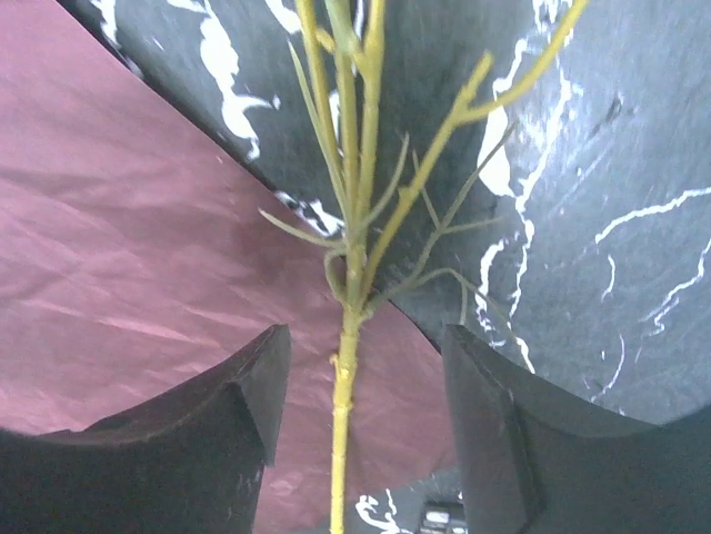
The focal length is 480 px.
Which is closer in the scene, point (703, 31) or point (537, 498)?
point (537, 498)

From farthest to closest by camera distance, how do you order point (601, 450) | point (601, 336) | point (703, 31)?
1. point (601, 336)
2. point (703, 31)
3. point (601, 450)

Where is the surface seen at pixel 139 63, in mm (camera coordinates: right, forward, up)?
(-54, 123, 51)

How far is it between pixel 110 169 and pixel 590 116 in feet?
0.433

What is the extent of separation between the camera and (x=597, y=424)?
0.065 meters

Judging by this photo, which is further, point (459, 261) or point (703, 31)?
point (459, 261)

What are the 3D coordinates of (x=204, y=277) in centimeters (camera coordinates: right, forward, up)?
(-5.0, 16.2, -0.4)

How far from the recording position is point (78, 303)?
0.174 m

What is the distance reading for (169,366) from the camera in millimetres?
189

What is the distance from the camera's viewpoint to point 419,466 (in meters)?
0.212

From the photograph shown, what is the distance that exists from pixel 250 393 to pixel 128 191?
0.079 metres

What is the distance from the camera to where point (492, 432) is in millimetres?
88

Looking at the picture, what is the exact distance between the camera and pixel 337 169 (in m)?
0.130

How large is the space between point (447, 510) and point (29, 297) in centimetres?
20.1

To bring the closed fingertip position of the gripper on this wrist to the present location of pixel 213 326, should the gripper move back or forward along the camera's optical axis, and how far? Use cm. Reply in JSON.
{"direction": "forward", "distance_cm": 2.5}

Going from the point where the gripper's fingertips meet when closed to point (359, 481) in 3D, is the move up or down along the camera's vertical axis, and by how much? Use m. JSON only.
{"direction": "down", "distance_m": 0.081}

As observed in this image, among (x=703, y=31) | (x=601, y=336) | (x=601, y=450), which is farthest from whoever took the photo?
(x=601, y=336)

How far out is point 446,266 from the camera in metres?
0.150

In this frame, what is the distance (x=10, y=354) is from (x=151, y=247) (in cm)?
9.0

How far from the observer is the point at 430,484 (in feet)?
0.728

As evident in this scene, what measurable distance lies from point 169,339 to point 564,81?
0.506 ft

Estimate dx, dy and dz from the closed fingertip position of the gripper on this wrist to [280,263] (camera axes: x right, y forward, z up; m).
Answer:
(-0.021, 0.006, 0.020)

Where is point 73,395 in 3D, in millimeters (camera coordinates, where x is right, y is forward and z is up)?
(-119, 205, -54)

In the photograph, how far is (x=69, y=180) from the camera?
145mm

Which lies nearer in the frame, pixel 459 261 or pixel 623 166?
pixel 623 166

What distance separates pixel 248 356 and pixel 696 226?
5.07 inches

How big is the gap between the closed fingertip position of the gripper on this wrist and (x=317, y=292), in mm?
18
